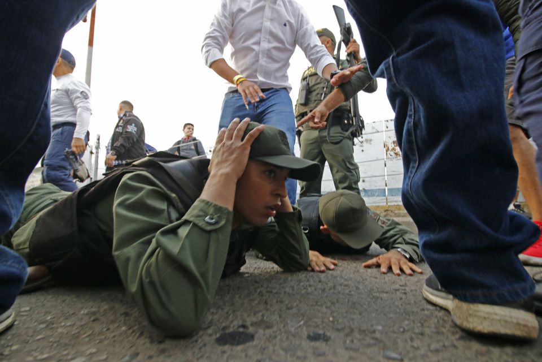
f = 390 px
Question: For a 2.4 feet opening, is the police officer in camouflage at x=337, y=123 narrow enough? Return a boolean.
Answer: true

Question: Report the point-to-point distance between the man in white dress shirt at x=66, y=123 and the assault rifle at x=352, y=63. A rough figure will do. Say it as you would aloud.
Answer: nine feet

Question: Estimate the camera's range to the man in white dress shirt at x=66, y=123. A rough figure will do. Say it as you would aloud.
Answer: twelve feet

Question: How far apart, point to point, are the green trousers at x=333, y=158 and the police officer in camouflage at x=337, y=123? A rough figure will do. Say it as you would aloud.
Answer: one foot

